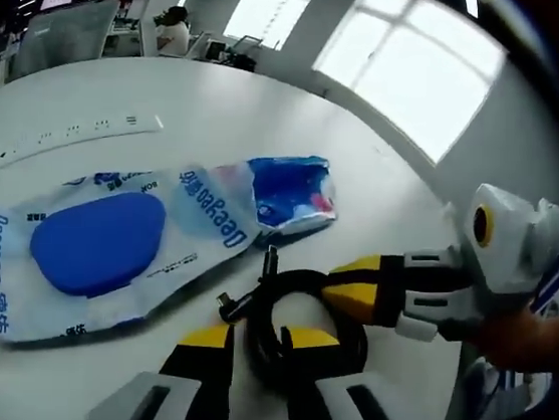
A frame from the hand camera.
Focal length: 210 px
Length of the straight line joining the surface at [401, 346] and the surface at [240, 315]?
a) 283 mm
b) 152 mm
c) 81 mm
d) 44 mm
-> b
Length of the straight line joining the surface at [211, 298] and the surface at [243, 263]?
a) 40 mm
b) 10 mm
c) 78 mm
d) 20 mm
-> a
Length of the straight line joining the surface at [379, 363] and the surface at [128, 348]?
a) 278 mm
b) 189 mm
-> b
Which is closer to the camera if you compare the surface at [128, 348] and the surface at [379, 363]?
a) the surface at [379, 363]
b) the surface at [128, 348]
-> b
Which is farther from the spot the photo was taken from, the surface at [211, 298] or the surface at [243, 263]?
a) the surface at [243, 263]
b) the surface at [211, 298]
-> a
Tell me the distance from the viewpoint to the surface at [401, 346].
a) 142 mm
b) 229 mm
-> a
